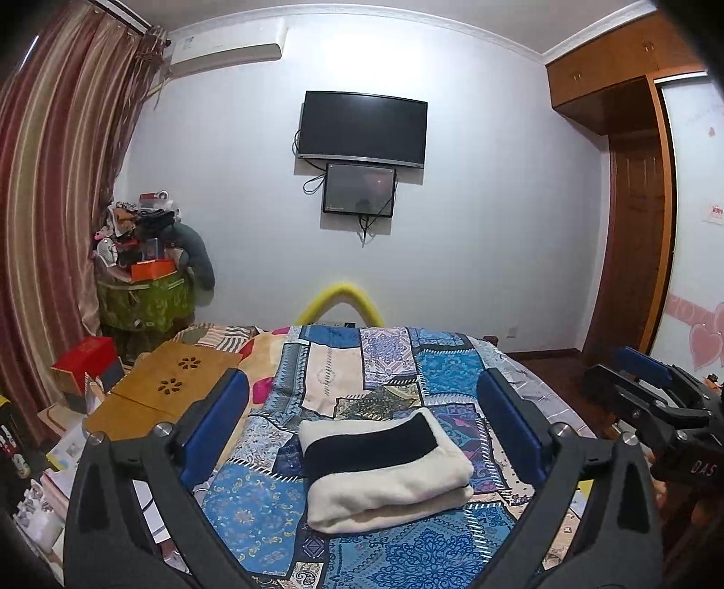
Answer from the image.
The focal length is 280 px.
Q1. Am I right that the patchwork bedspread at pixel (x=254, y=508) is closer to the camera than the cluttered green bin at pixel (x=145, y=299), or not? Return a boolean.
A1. true

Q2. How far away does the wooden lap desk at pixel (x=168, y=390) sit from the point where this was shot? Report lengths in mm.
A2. 595

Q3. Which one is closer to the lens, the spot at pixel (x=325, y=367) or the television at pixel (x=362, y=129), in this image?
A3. spot at pixel (x=325, y=367)

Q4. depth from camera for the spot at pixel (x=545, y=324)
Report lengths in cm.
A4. 190.2

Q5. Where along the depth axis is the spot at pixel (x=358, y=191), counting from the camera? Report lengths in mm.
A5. 1475

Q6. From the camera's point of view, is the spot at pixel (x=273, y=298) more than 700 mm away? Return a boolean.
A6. true

